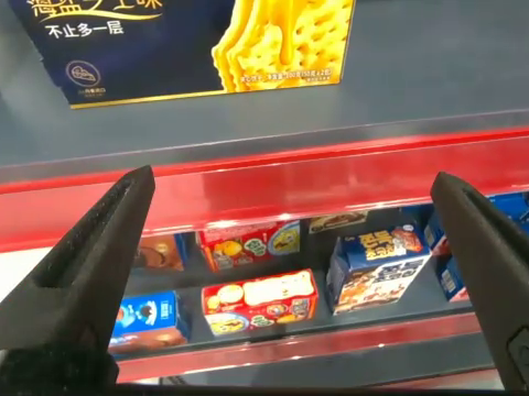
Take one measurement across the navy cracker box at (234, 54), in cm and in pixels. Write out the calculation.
True size ≈ 15.3 cm
Endpoints: (41, 54), (344, 54)
Size in the image = 344 - 41 = 303 px
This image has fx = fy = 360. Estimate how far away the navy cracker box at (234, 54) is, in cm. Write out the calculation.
Distance = focal length · true size / size in the image = 360 · 15.3 / 303 = 18.2 cm
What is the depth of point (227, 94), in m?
0.208
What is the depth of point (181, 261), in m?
0.545
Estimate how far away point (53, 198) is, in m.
0.184
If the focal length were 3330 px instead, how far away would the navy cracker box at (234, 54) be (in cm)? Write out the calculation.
Distance = focal length · true size / size in the image = 3330 · 15.3 / 303 = 168.1 cm
